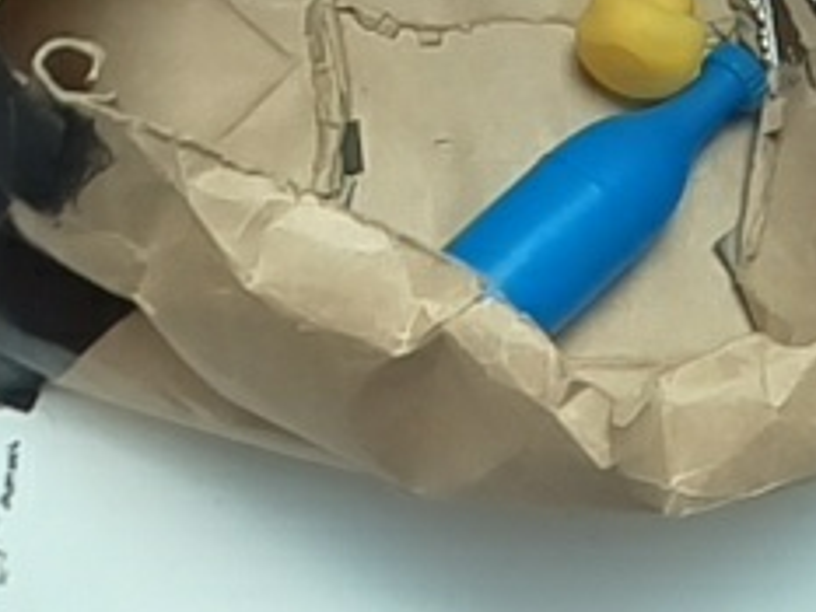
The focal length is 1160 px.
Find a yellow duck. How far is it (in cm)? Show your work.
Pixel: (642, 29)
Endpoints: (576, 38), (712, 38)
Apparent size = 712 − 576 = 136 px
True size ≈ 3.3 cm
Distance from the camera = focal length × true size / apparent size = 1160 × 3.3 / 136 = 28.1 cm
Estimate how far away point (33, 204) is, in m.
0.183
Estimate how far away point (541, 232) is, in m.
0.277
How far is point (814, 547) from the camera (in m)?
0.287
